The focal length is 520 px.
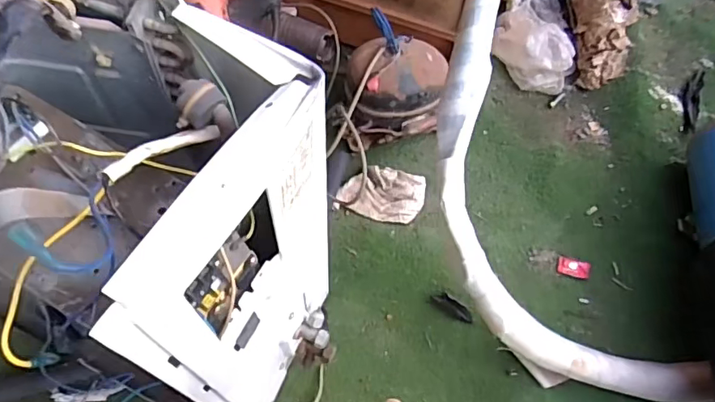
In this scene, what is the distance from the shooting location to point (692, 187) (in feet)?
3.011

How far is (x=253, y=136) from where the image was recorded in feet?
1.117

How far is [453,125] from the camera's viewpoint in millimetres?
640

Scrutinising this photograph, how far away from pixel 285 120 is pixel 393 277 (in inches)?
21.08

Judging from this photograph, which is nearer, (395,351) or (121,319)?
(121,319)

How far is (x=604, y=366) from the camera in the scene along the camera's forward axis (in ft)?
2.331

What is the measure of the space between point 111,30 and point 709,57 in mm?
1288

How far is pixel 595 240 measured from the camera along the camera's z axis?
0.907 m

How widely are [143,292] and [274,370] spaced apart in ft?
1.420

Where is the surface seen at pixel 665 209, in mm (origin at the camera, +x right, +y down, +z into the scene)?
(548, 16, 927)

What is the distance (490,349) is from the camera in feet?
2.548

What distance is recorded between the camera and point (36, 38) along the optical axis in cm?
39.7

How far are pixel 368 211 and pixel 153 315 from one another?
0.623 metres

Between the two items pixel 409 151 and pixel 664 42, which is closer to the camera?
pixel 409 151

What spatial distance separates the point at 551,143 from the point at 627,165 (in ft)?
0.483

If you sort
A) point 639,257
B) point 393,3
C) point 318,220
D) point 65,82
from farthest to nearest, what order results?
point 393,3
point 639,257
point 318,220
point 65,82

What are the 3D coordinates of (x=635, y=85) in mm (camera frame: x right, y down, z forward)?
(584, -244, 1093)

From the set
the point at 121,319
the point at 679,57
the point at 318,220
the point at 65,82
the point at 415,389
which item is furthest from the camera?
the point at 679,57

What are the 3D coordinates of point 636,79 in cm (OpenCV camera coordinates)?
(59.1, -25.7, 109.9)

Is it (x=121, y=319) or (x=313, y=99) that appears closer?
(x=121, y=319)

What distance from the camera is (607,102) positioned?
1.078 metres

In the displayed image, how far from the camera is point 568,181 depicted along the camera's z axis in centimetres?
97.8

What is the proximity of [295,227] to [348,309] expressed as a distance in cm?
38.0
